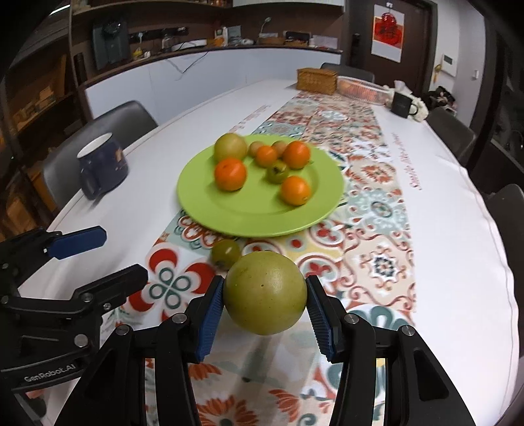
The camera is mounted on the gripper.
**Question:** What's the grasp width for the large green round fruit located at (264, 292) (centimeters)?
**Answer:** approximately 4.4 centimeters

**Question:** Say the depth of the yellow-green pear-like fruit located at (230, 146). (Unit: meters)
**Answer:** approximately 0.255 meters

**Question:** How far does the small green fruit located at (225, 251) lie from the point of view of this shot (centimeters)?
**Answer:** approximately 17.2 centimeters

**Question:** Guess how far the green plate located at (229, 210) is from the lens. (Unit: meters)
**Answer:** approximately 0.222 meters

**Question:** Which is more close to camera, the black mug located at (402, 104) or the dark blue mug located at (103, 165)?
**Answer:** the dark blue mug

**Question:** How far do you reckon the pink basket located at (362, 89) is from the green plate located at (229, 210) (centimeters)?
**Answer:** approximately 79.7 centimeters

